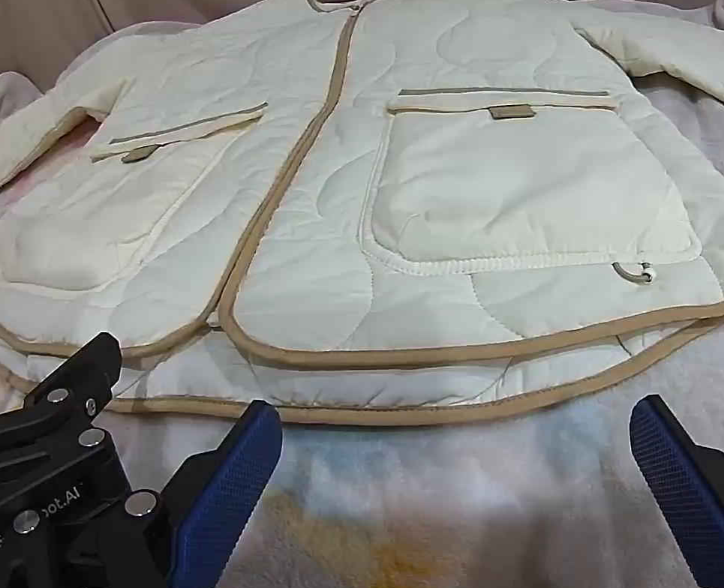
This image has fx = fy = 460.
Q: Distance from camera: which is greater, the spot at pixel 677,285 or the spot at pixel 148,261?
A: spot at pixel 148,261
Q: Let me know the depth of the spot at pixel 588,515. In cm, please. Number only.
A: 11.0
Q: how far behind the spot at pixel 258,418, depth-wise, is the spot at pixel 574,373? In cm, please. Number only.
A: 3.3
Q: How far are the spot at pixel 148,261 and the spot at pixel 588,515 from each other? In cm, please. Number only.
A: 20.6
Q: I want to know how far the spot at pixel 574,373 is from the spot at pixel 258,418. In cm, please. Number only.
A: 9.9
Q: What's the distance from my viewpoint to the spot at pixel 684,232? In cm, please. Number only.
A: 16.3
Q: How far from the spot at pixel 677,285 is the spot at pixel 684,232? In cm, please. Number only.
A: 3.5
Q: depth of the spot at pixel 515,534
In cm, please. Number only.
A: 11.3
